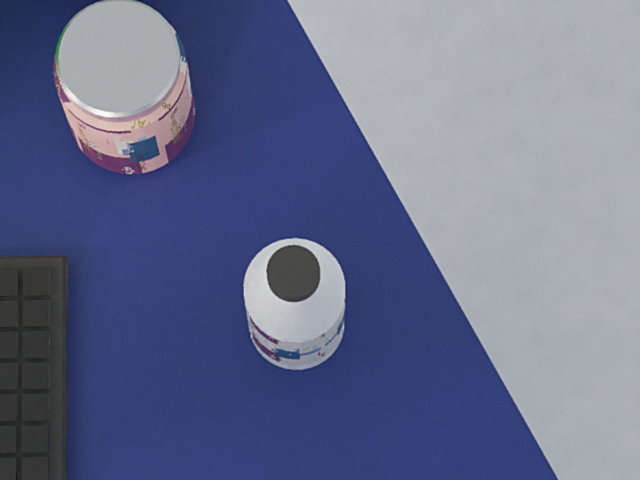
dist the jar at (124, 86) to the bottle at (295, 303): 0.16 m
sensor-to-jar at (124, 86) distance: 1.46 m
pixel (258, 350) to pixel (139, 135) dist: 0.15 m
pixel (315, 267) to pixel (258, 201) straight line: 0.16 m
